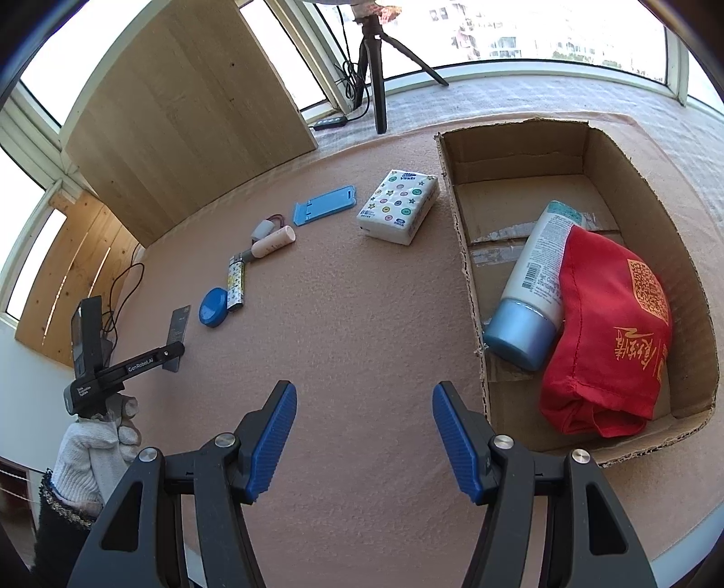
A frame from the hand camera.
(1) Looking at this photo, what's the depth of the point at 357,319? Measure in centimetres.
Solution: I'd estimate 23.2 cm.
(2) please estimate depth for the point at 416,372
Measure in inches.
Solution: Depth: 7.7 in.
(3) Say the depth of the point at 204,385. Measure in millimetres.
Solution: Close to 274 mm.
